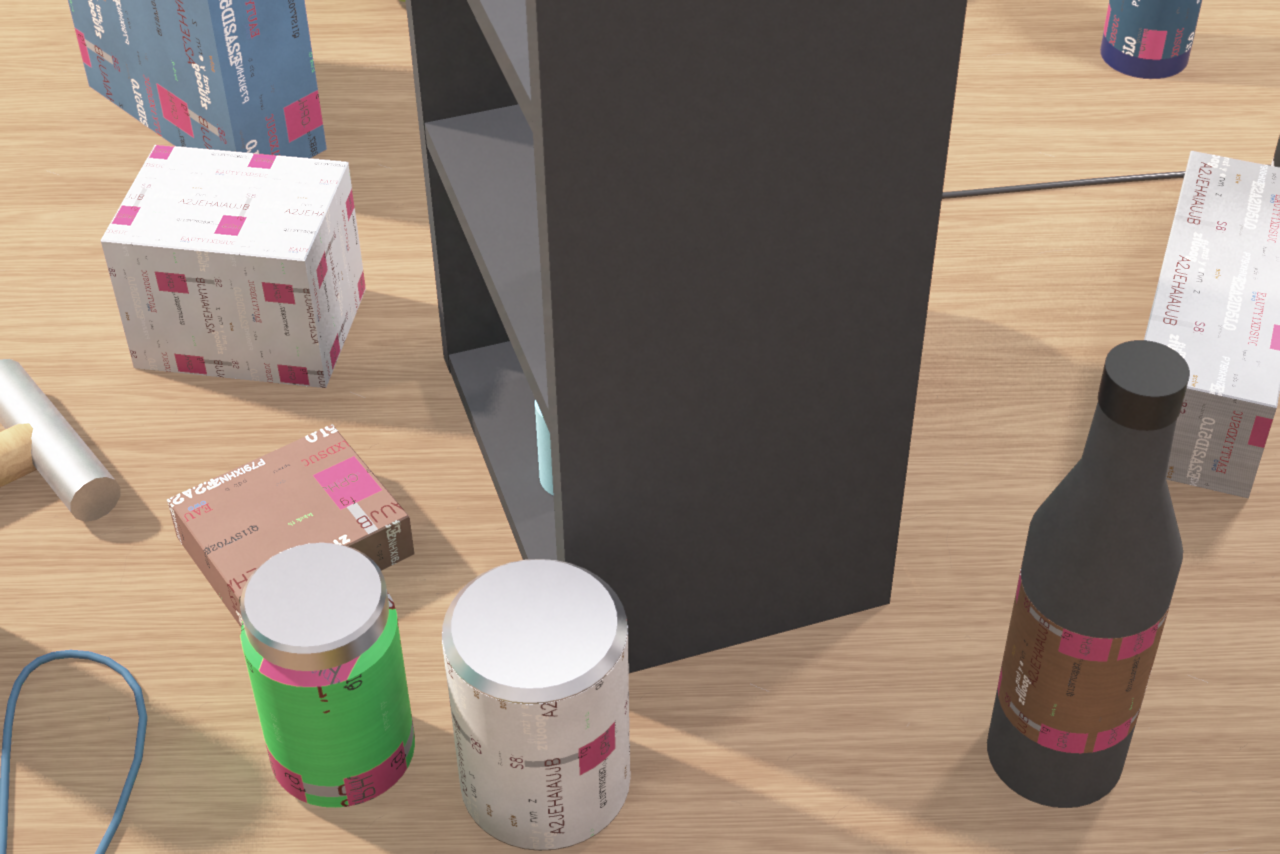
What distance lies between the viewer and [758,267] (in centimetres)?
73.8

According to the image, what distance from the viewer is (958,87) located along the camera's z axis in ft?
4.00

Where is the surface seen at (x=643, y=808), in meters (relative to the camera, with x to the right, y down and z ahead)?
(0.002, 0.165, 0.832)

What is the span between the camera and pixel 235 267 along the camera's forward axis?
971 mm

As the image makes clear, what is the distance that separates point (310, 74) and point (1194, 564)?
575 millimetres

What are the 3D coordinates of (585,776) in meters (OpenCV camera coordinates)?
(-0.022, 0.143, 0.784)

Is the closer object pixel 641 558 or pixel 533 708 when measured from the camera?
pixel 533 708

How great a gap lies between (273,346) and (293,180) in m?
0.09

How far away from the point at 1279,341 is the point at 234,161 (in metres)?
0.54

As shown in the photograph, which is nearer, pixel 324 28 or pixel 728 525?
pixel 728 525

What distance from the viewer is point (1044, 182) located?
114.1 centimetres

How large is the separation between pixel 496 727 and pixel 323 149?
0.52 metres

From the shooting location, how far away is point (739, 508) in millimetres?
831

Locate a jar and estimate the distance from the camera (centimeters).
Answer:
(327, 674), 76.8 centimeters

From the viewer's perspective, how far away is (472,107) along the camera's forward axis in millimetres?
920

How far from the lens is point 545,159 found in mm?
670

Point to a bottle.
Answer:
[1093,592]

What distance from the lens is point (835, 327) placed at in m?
0.77

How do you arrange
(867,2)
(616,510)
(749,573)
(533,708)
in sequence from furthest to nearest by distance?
(749,573)
(616,510)
(533,708)
(867,2)
